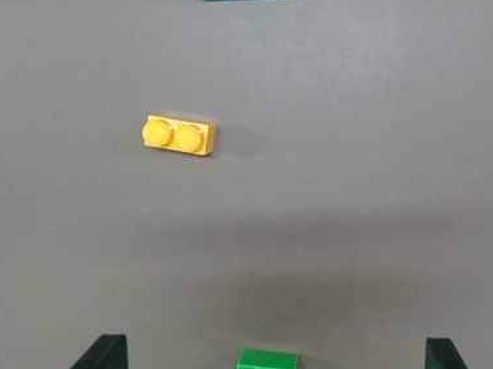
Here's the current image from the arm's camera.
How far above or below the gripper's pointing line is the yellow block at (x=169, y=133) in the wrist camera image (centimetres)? up: 5.7cm
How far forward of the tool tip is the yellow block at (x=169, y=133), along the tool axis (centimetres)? 33.9cm
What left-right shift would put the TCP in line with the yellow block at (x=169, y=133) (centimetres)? left: 13.0cm
